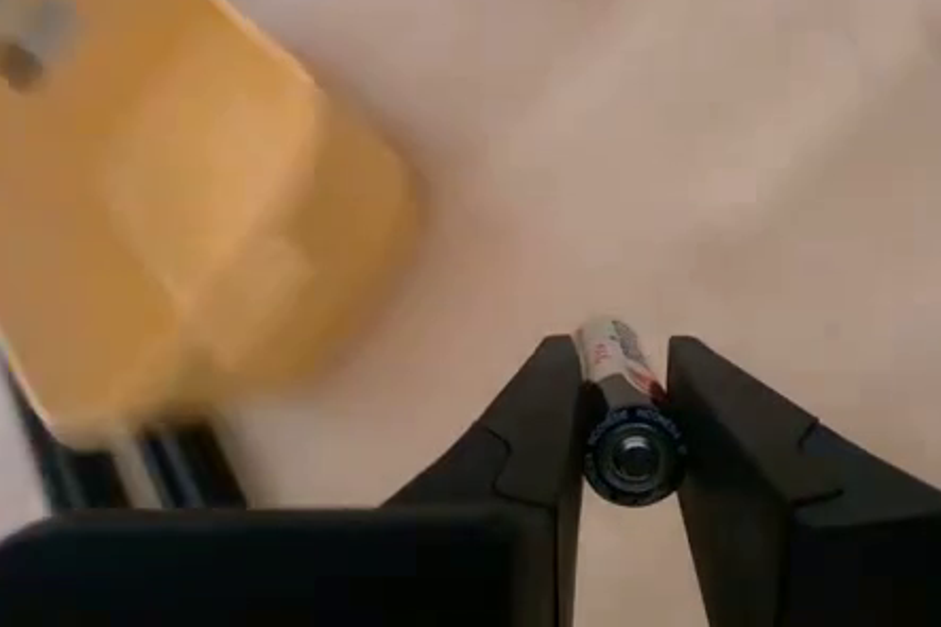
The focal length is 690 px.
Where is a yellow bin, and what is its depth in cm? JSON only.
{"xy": [166, 198], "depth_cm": 34.0}
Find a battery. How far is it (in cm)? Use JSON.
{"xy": [634, 443], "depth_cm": 8.5}
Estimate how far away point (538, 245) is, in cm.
25.6
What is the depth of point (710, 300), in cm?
22.6
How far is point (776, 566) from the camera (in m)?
0.060
